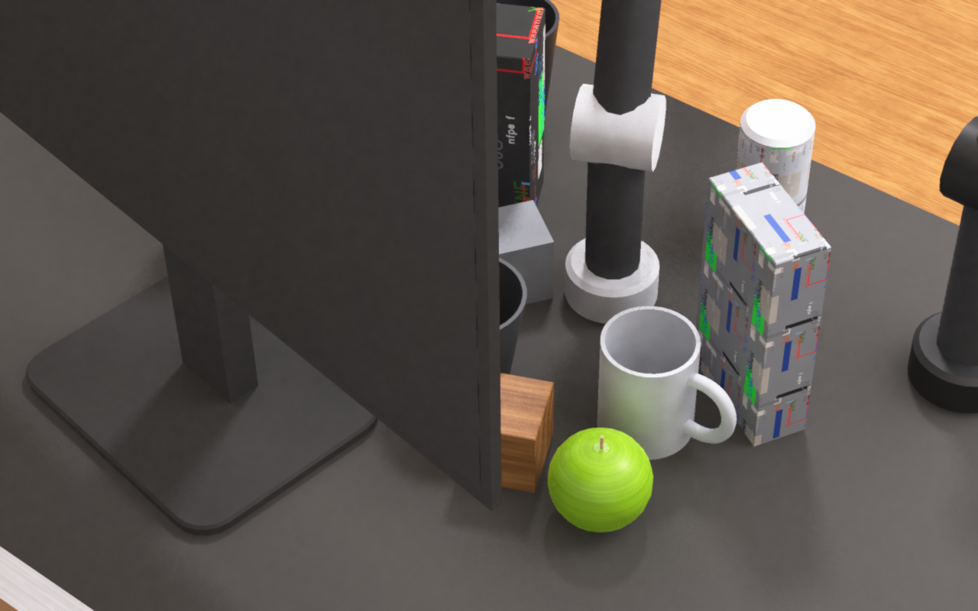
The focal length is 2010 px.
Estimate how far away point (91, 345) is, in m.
1.451
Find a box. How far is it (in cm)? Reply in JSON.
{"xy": [760, 301], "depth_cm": 130.5}
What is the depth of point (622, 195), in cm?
140.1
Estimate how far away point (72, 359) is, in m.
1.441
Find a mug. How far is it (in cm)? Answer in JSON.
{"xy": [658, 396], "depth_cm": 133.6}
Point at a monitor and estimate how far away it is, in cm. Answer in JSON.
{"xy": [281, 219], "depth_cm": 117.8}
